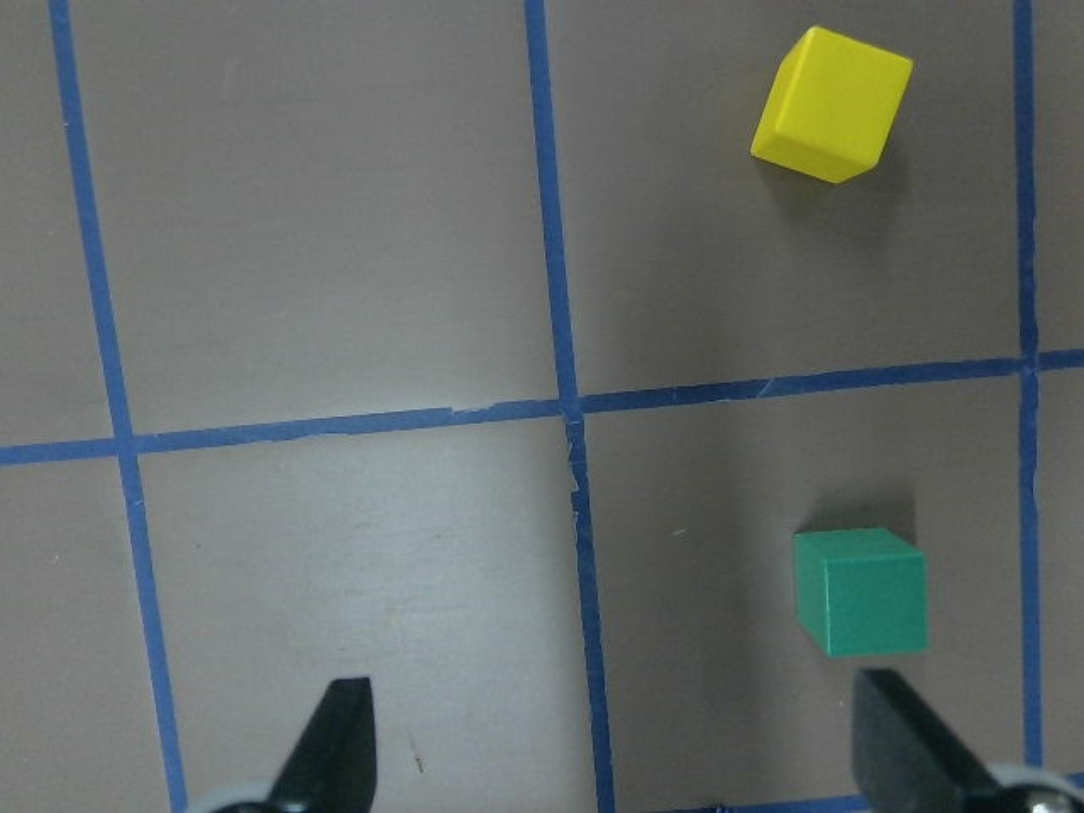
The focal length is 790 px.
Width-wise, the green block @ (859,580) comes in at 6.2 cm.
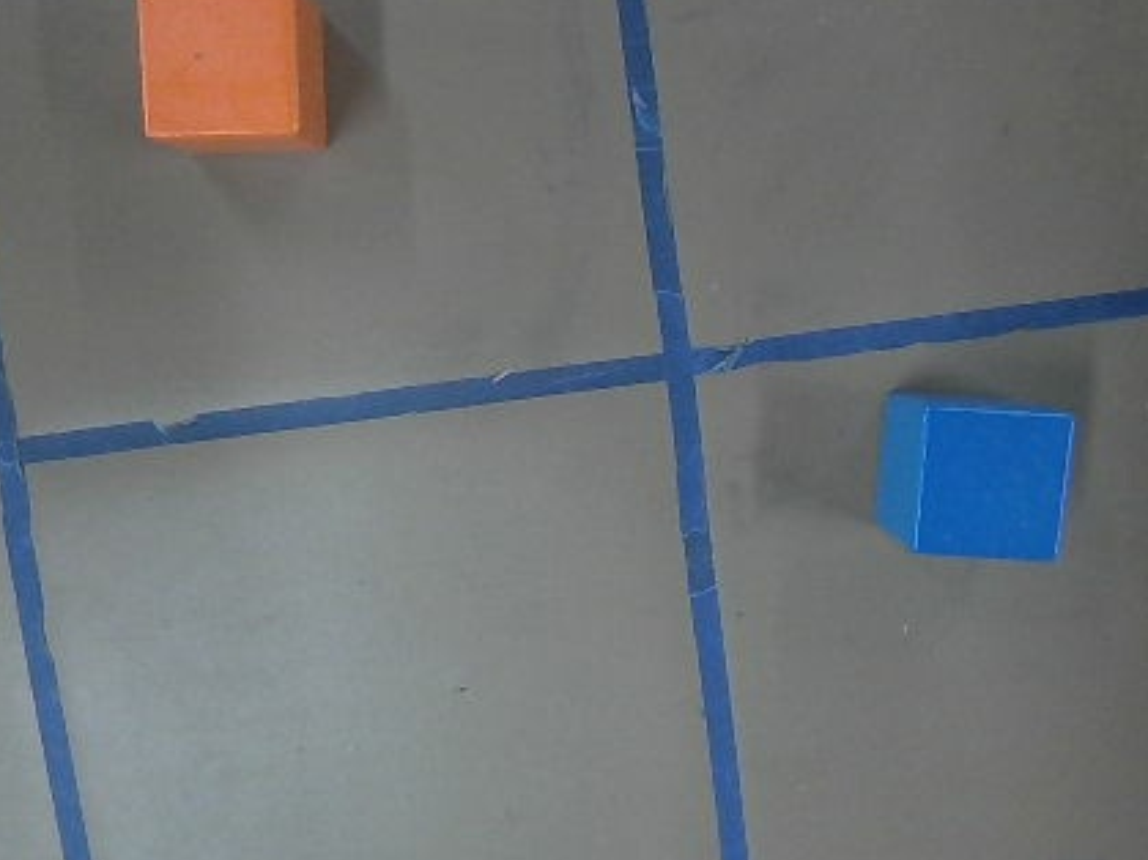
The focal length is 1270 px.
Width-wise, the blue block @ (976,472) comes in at 6.2 cm.
